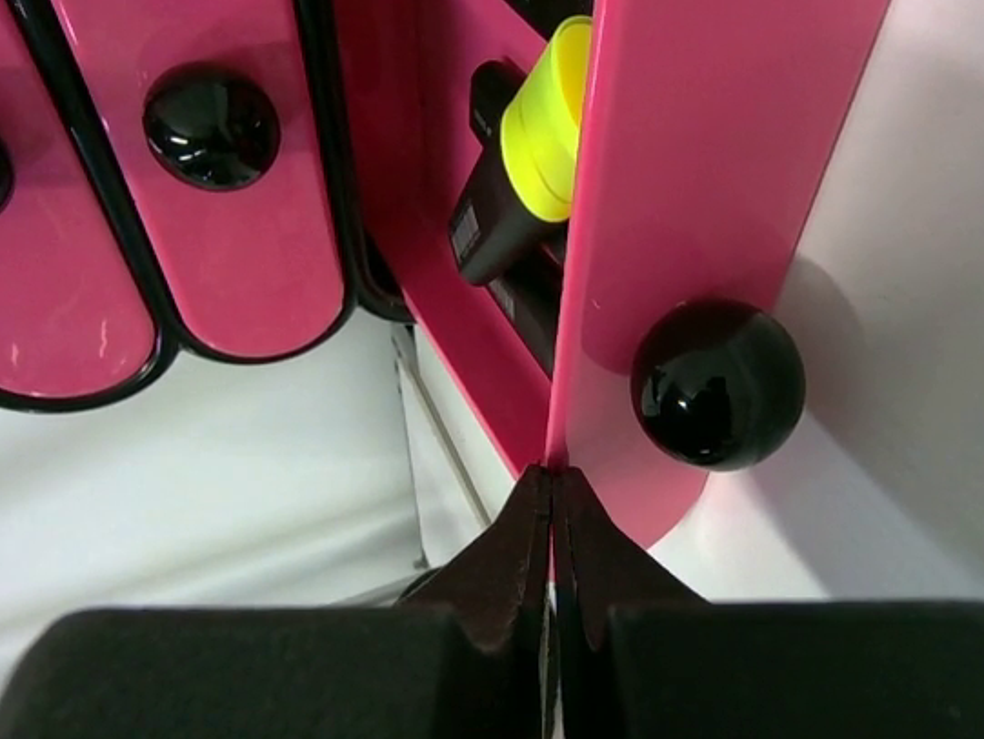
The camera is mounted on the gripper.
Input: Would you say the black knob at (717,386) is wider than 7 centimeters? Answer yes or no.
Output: No.
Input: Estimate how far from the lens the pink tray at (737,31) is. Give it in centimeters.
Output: 9.5
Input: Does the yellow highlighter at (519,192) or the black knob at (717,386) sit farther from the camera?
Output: yellow highlighter
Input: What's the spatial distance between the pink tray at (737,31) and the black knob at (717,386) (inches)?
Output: 2.1
